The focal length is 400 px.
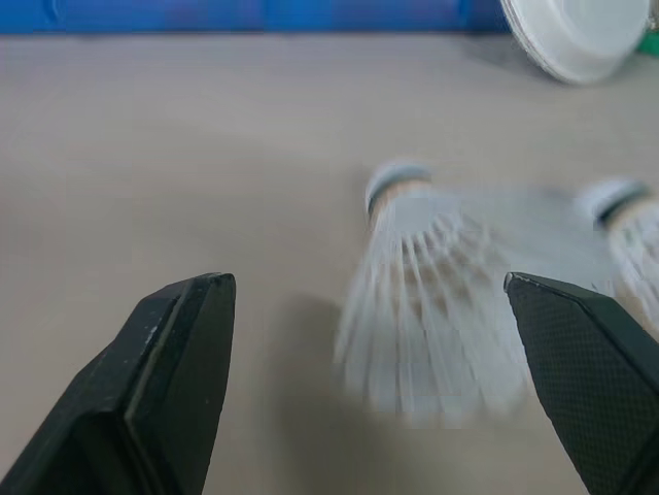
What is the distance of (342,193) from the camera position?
0.547 feet

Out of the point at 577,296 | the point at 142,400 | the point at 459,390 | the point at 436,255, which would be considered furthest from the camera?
the point at 436,255

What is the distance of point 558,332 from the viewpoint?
79mm

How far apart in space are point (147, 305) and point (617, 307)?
0.084 meters

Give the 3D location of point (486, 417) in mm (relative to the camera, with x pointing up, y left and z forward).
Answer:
(-44, -41, 105)

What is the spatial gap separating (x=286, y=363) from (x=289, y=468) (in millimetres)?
28

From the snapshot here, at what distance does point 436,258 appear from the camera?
14.2 centimetres

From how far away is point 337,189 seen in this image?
16.8cm

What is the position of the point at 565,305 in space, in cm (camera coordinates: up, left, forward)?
(-1.1, -4.5, 7.6)

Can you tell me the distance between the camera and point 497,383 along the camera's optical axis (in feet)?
0.371

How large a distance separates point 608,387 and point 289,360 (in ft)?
0.248

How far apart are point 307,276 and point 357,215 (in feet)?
0.121

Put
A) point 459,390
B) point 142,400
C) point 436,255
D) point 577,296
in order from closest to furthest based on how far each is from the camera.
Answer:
point 142,400 → point 577,296 → point 459,390 → point 436,255

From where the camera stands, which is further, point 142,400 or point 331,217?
point 331,217

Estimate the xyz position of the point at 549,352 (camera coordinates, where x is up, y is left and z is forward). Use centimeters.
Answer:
(-2.1, -4.5, 8.2)

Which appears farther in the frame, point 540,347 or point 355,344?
point 355,344

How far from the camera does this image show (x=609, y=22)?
24.7 centimetres

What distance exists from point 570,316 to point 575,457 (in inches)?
1.01

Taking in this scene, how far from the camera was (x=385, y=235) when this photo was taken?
0.486 ft

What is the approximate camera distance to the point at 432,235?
148 mm

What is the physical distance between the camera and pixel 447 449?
0.098m

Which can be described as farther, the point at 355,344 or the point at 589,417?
the point at 355,344
